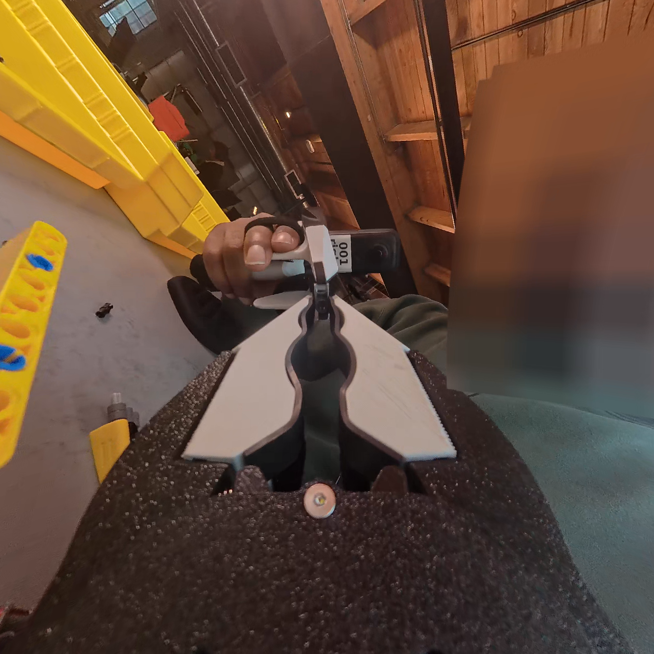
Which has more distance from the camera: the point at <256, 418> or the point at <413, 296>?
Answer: point at <413, 296>
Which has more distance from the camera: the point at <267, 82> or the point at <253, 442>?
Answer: point at <267, 82>
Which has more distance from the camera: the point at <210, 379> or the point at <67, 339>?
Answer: point at <67, 339>
